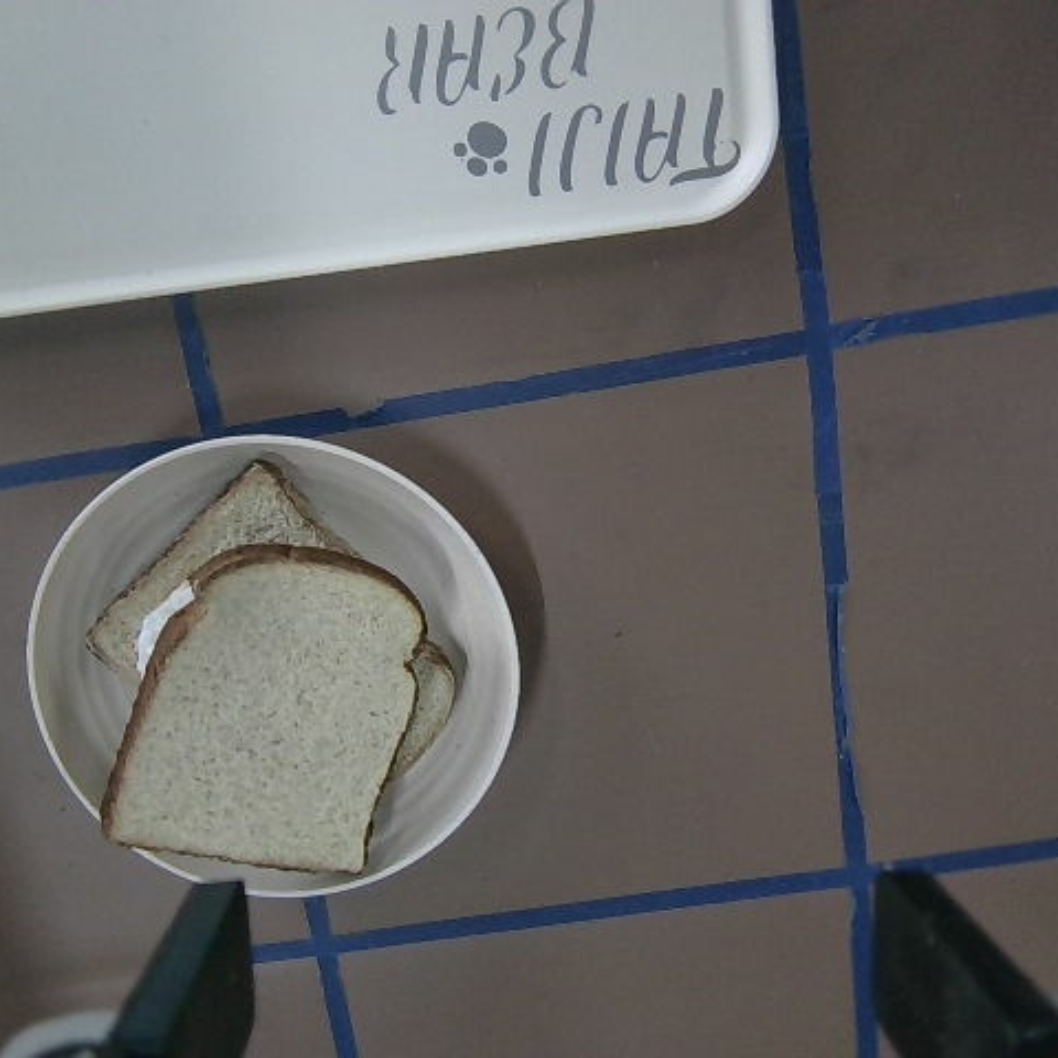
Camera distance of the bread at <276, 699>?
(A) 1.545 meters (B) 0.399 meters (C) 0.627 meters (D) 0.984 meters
(B)

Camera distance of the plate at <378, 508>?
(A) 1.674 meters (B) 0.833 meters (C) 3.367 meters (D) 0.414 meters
(D)

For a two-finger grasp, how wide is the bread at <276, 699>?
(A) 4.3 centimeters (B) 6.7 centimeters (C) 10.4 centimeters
(C)

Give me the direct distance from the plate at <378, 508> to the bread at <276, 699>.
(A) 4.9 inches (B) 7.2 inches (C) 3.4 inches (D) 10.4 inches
(C)

